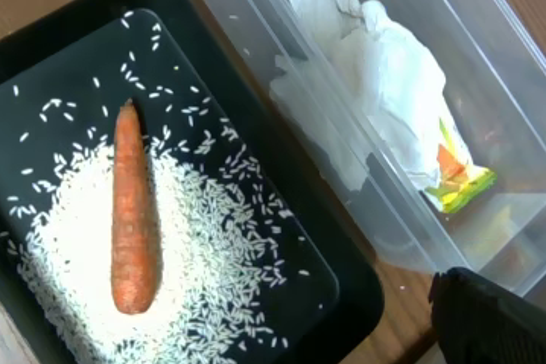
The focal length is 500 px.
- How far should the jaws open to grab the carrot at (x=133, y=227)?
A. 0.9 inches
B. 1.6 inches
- A
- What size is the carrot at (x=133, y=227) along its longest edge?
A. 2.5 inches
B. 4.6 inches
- B
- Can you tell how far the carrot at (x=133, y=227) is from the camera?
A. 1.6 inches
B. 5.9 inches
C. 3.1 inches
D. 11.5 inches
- D
